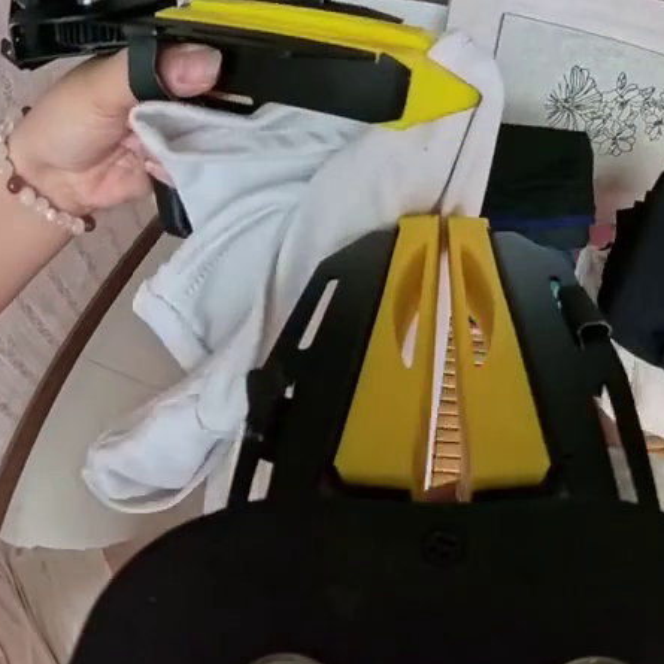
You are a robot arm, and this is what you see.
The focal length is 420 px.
The surface at (x=509, y=406) lies at roughly 6.9 cm from the camera.
In this photo, of the surface at (x=378, y=488) and the surface at (x=608, y=72), the one closer to the camera is the surface at (x=378, y=488).
Between the surface at (x=555, y=452) and the surface at (x=509, y=406), the distance is 1.1 cm.
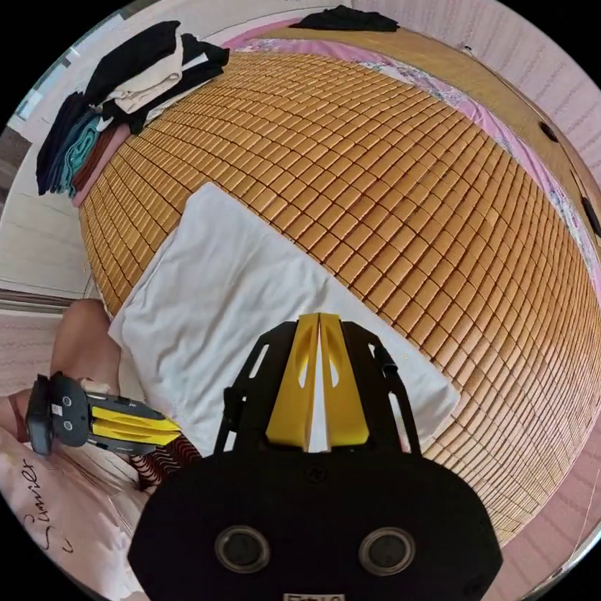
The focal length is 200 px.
The surface at (x=359, y=286) lies at roughly 24.2 cm from the camera.
In this photo, of the surface at (x=371, y=383) and the surface at (x=170, y=235), the one closer to the camera is the surface at (x=371, y=383).
Between the surface at (x=371, y=383) and the surface at (x=194, y=150), the distance is 47.2 cm.
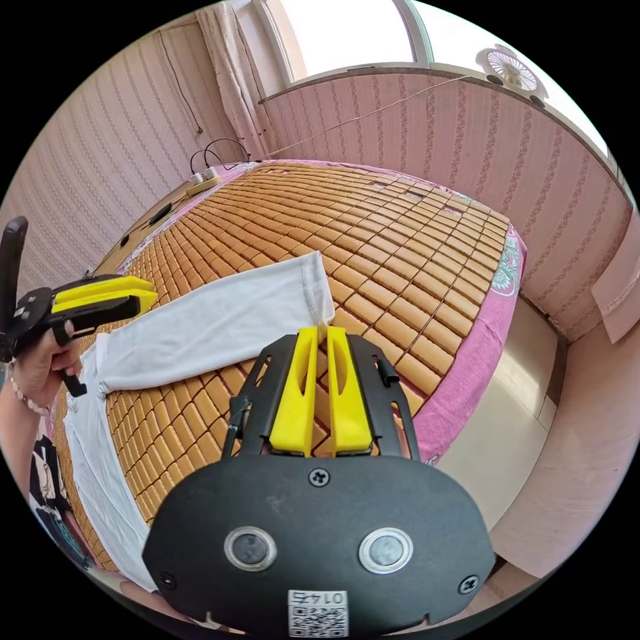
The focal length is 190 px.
The surface at (x=192, y=314) lies at roughly 24.1 cm from the camera.
Between the surface at (x=340, y=283) and the surface at (x=321, y=267), the distance is 3.5 cm.
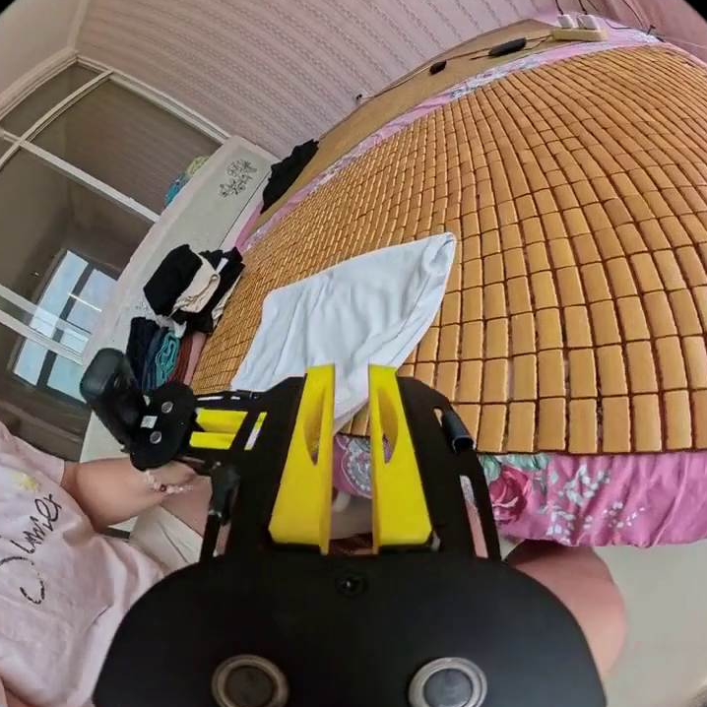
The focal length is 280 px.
The surface at (x=304, y=139) lies at roughly 161.1 cm from the camera.
Between the surface at (x=304, y=139) and the surface at (x=335, y=223), the distance is 158.5 cm.
